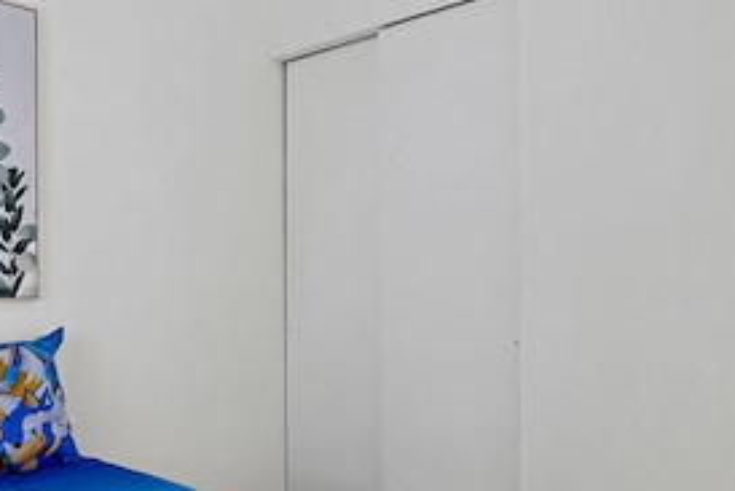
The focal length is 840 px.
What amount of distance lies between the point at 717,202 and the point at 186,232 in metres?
1.84

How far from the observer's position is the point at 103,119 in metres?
2.93

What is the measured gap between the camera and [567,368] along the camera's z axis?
8.33ft

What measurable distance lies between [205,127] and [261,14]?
57cm

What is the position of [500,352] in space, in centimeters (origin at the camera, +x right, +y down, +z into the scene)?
(43, 35, 274)

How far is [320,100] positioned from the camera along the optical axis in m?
3.38

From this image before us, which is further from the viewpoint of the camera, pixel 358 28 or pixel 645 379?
pixel 358 28

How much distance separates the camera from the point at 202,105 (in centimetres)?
325

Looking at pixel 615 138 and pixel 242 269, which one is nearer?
pixel 615 138

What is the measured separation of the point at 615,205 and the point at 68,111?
71.1 inches

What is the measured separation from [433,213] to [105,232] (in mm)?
1152

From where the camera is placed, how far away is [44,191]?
108 inches

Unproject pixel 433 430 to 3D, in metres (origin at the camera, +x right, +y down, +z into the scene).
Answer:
(0.23, 0.65, 2.91)

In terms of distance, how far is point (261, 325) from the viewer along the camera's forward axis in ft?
11.2

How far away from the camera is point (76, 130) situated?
2.85 m

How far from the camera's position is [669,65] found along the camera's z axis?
2372mm

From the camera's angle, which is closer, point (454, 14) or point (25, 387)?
point (25, 387)

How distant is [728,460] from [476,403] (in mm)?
813

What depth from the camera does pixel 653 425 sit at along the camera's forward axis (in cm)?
236

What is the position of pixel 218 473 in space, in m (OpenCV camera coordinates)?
(-0.59, 0.90, 3.22)

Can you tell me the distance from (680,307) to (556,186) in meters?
0.51
